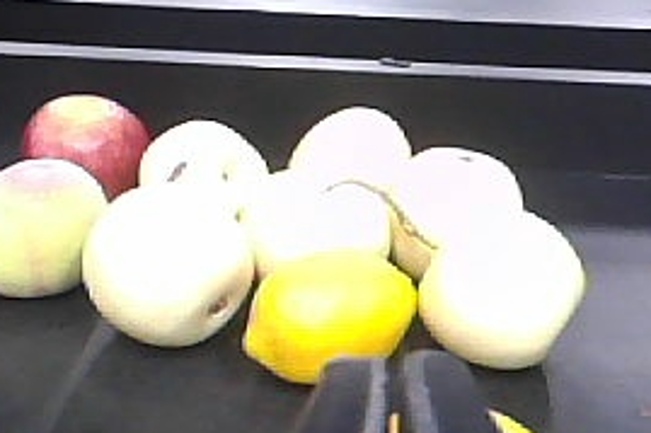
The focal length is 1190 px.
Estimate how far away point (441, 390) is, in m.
0.107
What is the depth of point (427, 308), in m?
0.604
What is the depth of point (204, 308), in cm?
60.2
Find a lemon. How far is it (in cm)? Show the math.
Pixel: (340, 303)
Edges: (243, 343), (408, 281)
Size in the image = sqrt((408 - 243)^2 + (343 - 281)^2) = 176 px
True size ≈ 8.8 cm
Distance from the camera = focal length * true size / size in the image = 1190 * 8.8 / 176 = 59.5 cm
